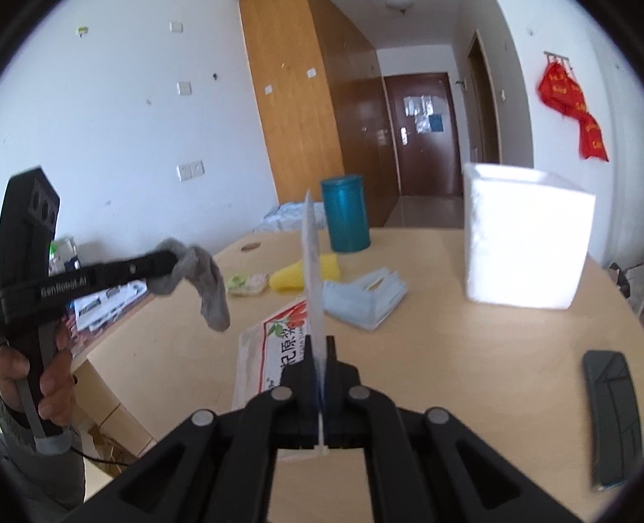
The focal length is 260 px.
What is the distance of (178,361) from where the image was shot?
288 mm

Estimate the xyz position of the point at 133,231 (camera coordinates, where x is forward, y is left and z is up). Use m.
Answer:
(0.933, 0.864, 0.152)

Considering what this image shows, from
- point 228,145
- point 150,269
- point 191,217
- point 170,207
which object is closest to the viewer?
point 150,269

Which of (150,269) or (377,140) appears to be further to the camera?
(377,140)

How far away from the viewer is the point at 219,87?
4.197 feet

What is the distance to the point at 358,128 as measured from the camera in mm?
1948

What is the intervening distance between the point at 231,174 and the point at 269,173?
417 millimetres

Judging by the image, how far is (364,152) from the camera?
6.920ft

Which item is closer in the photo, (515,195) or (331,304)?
(515,195)

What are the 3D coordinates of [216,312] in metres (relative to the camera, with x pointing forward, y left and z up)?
(0.229, 0.103, -0.048)

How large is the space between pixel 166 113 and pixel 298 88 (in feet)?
2.965

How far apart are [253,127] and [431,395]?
6.234ft

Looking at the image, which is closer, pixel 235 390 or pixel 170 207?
pixel 235 390

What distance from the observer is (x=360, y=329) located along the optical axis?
0.299 m

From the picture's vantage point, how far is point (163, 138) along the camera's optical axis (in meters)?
1.017

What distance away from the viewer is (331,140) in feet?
5.194

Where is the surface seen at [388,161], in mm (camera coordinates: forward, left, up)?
(3087, -868, 1308)

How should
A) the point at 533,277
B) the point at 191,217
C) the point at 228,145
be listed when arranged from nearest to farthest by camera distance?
the point at 533,277 → the point at 191,217 → the point at 228,145

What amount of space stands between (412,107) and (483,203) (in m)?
3.889

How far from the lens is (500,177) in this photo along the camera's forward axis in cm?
30.8

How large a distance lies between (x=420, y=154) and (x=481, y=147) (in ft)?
4.116

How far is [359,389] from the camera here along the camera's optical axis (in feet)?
0.259

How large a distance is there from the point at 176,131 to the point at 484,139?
2802 mm
